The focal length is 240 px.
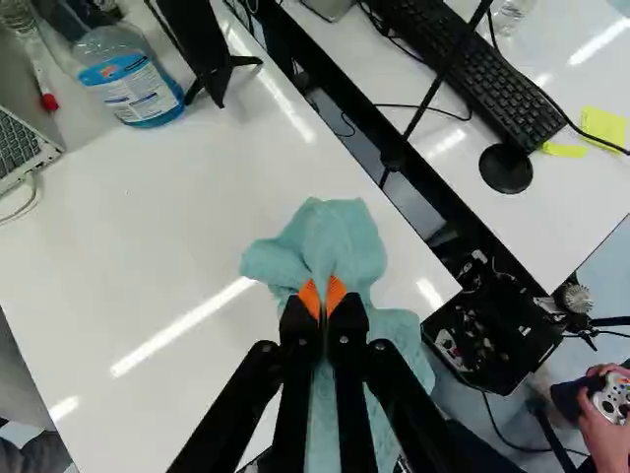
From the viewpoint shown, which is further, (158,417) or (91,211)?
(91,211)

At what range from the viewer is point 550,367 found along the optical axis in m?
1.061

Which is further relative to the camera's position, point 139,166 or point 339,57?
point 339,57

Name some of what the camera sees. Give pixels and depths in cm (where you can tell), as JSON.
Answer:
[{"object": "laptop", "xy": [22, 147]}, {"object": "spray bottle", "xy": [137, 90], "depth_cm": 33.3}, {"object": "keyboard", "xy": [472, 75], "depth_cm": 38.7}, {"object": "green towel", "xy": [340, 246]}]

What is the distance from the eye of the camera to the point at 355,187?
38.4 cm

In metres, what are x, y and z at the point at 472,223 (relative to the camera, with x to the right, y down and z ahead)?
(0.241, -0.035, 0.382)

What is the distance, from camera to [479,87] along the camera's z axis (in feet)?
1.238

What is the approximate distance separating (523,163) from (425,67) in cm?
23.8

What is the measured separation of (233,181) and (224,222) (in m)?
0.069

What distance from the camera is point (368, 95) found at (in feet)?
1.342

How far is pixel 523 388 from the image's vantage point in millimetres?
1045

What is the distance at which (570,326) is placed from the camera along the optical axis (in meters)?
0.725

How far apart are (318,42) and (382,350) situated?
0.527m

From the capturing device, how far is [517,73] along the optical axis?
0.399 meters

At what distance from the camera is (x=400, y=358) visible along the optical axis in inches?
4.60

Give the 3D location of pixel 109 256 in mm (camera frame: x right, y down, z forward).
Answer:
(-331, 18, 359)

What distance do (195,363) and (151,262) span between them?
0.165 m

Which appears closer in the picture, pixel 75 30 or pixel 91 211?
pixel 75 30
